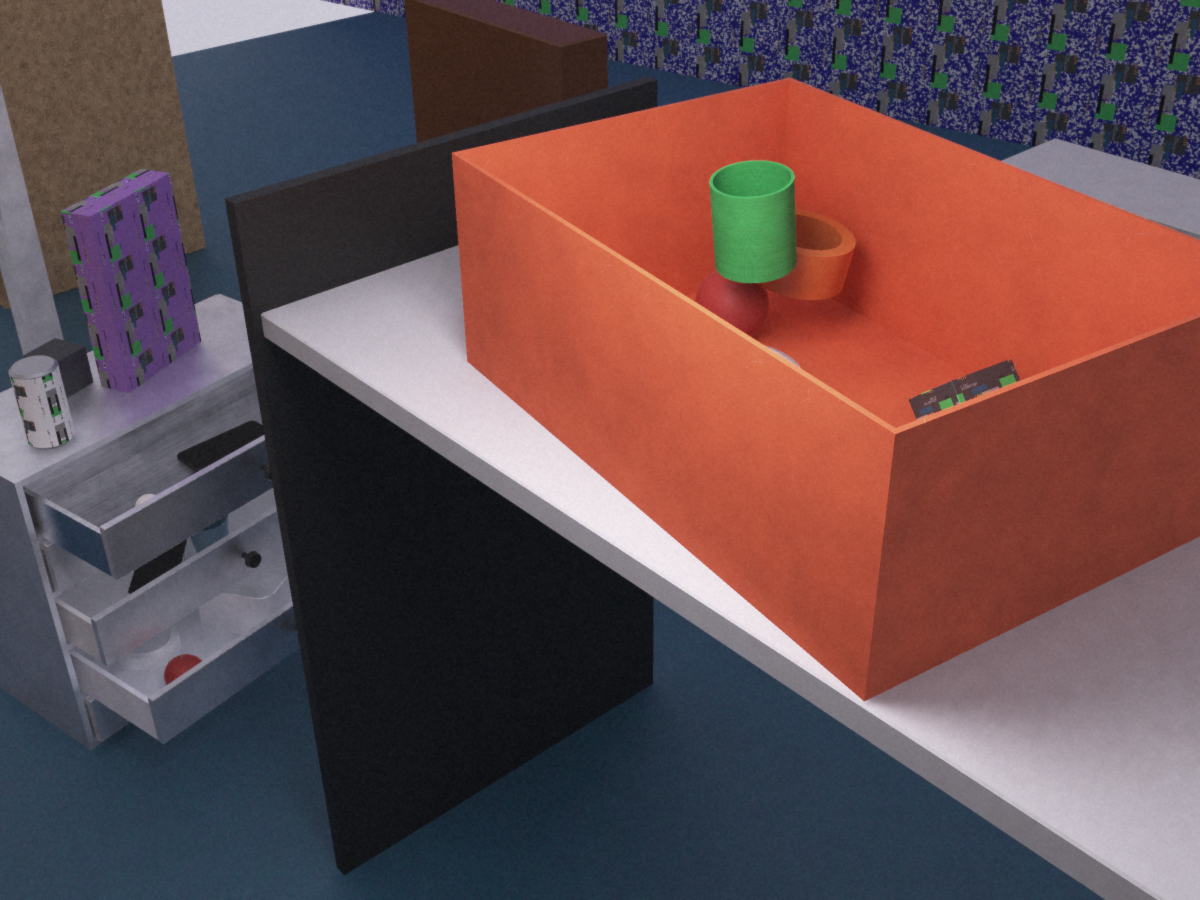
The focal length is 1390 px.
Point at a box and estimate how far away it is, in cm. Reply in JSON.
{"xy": [964, 389], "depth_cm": 122.2}
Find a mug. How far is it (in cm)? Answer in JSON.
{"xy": [754, 222], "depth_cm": 125.5}
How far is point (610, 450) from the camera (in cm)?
119.3
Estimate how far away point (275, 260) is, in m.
1.492
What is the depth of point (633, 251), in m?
1.452
